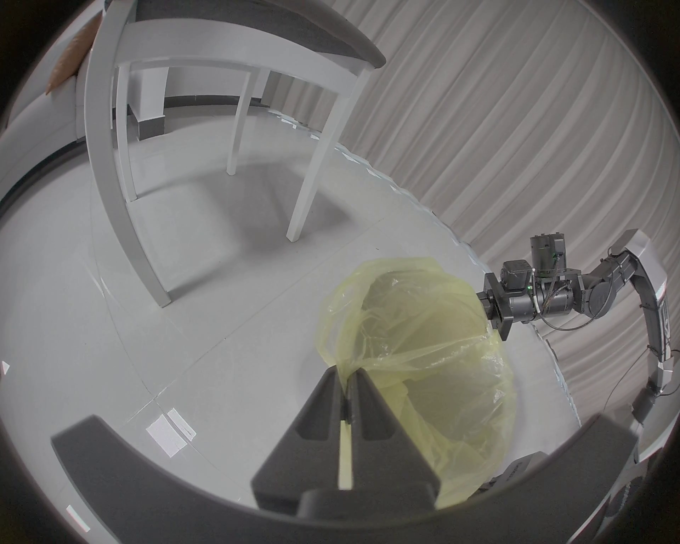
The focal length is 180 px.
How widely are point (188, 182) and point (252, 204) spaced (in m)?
0.241

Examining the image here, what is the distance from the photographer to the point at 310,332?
35.9 centimetres

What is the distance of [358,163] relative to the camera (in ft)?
4.130

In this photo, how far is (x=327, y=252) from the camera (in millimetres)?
517

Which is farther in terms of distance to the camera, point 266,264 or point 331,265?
point 331,265

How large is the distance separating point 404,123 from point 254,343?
1.436 metres

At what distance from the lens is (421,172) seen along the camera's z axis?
112.4 cm

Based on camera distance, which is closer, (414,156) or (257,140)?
(257,140)

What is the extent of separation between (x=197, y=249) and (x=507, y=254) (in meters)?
1.648

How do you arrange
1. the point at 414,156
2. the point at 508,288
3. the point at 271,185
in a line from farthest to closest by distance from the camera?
1. the point at 414,156
2. the point at 271,185
3. the point at 508,288

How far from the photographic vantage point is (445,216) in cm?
114.4

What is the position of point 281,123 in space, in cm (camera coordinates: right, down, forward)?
(-49.9, -126.0, 122.7)

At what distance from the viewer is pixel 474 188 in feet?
3.148

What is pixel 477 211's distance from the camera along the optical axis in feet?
3.356

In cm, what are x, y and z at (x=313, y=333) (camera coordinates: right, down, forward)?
(-5.5, 12.0, 36.0)

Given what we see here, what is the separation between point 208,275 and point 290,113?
5.882 feet

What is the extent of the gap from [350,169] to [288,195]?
0.654 meters

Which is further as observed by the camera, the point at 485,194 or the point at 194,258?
the point at 485,194

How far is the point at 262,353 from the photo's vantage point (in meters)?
0.294

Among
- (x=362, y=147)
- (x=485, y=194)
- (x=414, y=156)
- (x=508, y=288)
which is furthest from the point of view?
(x=362, y=147)

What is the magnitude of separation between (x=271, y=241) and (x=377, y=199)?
689mm

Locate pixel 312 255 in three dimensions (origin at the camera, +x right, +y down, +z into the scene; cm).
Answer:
(-7.6, -4.8, 48.5)

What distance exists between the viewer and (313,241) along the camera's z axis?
51.8cm
